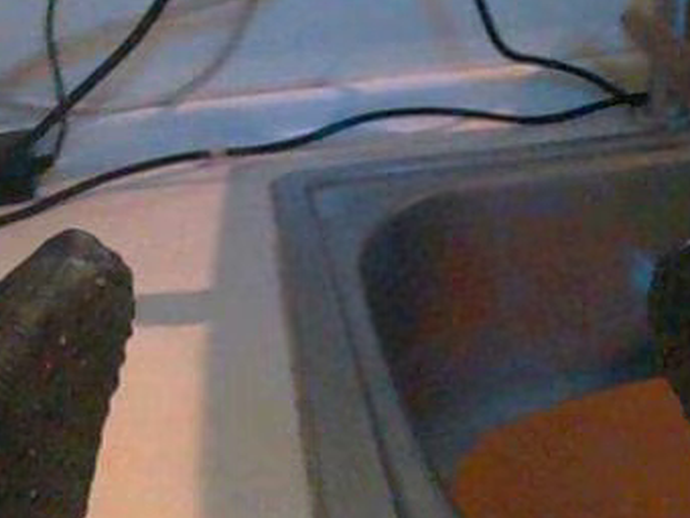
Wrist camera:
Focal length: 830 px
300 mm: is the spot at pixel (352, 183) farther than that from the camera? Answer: Yep.
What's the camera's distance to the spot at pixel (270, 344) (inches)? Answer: Roughly 13.0 in.
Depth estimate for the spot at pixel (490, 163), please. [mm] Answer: Depth: 492 mm.
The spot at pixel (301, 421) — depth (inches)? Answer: The depth is 11.0 in.
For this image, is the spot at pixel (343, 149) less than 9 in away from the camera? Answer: Nope.
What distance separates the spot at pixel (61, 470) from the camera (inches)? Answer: The camera is 3.2 in from the spot at pixel (61, 470).
